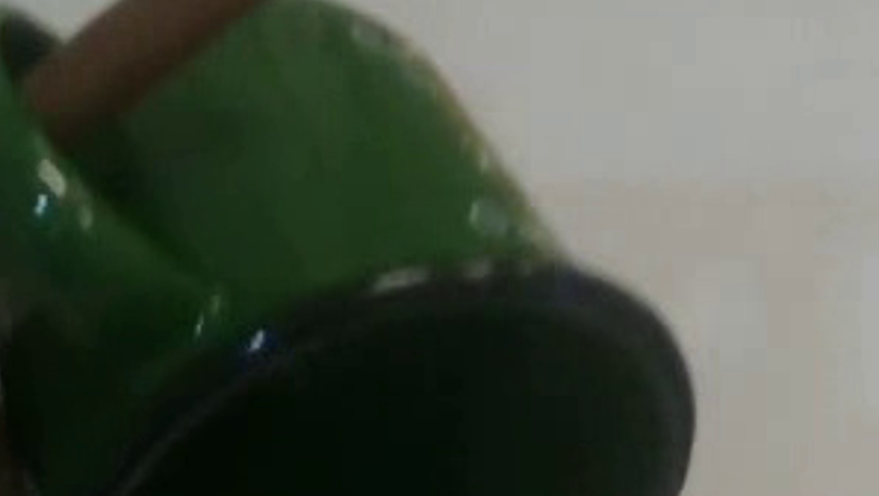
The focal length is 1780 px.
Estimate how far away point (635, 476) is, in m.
0.261
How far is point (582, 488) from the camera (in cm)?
27.0
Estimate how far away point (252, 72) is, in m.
0.238
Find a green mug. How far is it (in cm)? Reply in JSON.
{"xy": [349, 444], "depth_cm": 28.8}
